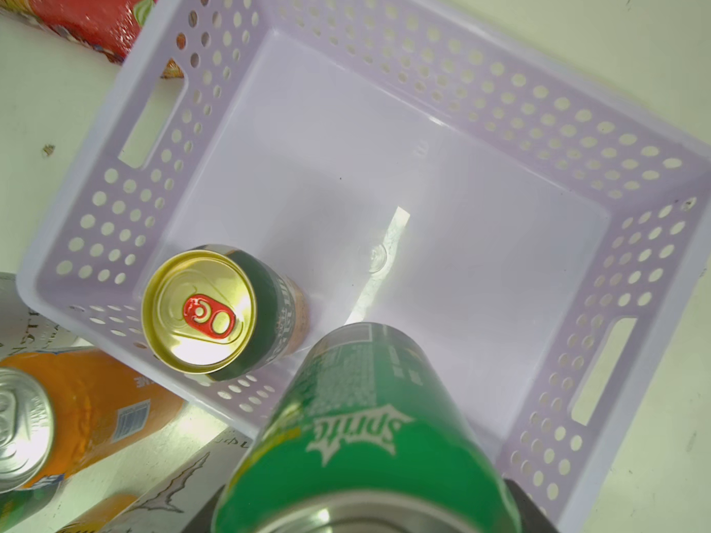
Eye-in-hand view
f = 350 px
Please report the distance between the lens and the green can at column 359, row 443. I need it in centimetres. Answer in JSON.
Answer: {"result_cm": 6.0}
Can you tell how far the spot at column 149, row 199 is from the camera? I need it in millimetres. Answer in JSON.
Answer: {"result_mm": 262}
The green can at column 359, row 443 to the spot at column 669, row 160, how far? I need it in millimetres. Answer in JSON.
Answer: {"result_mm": 255}
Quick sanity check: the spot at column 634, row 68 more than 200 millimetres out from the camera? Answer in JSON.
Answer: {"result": true}
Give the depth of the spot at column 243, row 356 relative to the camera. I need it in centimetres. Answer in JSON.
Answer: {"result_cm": 16.2}
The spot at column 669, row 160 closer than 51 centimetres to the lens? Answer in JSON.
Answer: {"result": true}
